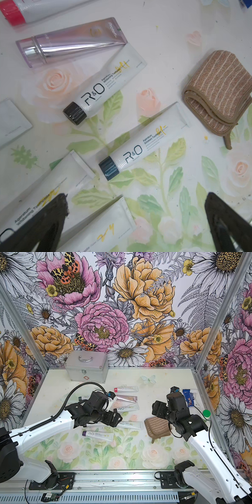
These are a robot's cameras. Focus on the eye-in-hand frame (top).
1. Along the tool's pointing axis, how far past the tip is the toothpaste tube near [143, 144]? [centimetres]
12.0 centimetres in the pointing direction.
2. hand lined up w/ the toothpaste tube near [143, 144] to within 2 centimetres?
no
